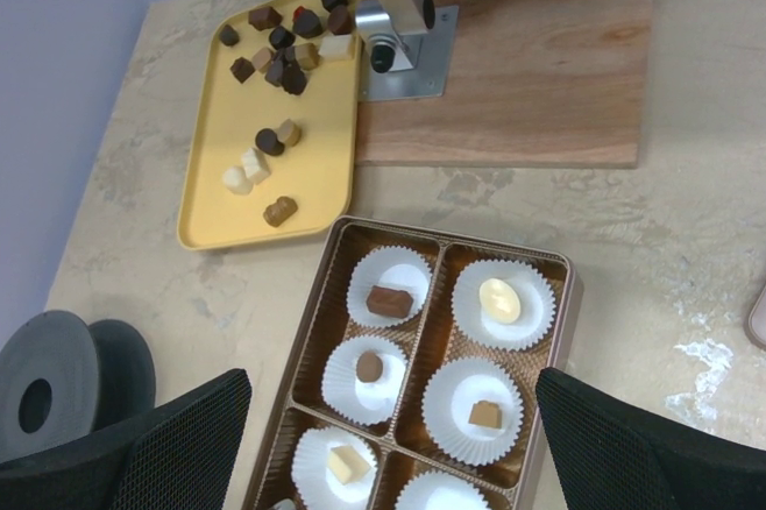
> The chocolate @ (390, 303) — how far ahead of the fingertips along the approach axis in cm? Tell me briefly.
The chocolate @ (390, 303): 20.0 centimetres.
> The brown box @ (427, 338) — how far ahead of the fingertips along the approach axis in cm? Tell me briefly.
The brown box @ (427, 338): 15.7 centimetres.
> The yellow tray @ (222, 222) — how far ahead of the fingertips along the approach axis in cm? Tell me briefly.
The yellow tray: 34.3 centimetres.
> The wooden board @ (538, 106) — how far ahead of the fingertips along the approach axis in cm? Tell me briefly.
The wooden board @ (538, 106): 31.3 centimetres.
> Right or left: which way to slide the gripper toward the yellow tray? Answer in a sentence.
The answer is left.
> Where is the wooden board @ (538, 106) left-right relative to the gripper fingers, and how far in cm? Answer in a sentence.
My estimate is 12.2 centimetres right.
